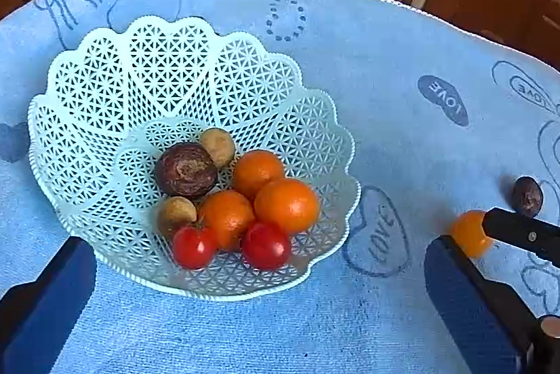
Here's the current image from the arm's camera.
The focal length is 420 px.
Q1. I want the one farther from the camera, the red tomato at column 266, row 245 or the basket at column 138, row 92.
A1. basket

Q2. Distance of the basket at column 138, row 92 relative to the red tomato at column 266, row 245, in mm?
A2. 160

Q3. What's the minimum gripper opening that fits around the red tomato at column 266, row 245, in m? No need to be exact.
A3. 0.03

